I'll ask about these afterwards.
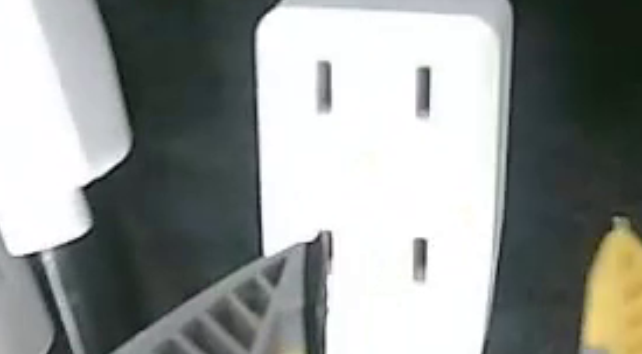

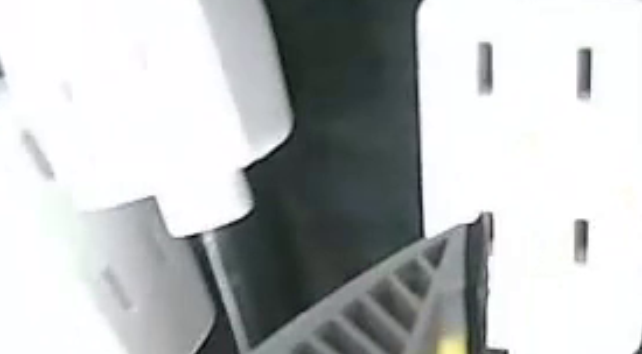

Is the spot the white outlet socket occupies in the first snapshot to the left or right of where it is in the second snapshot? Left
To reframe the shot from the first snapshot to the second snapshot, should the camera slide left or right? Left
